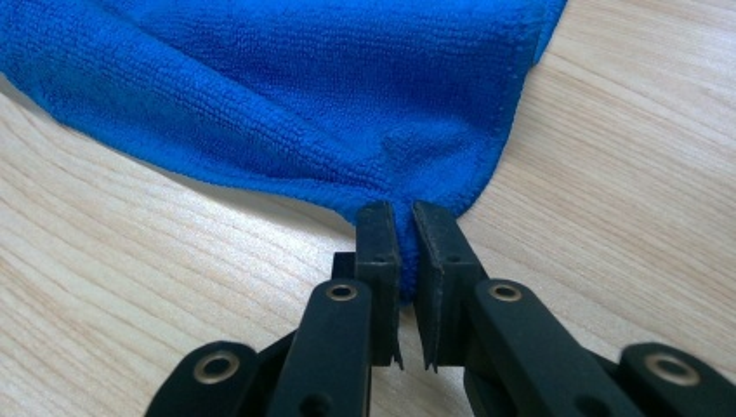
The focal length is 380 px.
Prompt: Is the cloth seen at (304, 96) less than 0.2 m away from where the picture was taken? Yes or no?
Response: yes

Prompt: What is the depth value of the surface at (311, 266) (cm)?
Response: roughly 11.4 cm

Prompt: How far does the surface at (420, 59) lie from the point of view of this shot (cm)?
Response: roughly 11.9 cm

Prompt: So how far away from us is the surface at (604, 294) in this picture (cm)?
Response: roughly 10.8 cm

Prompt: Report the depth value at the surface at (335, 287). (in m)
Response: roughly 0.070 m

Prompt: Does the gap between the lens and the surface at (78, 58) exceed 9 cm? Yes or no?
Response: yes

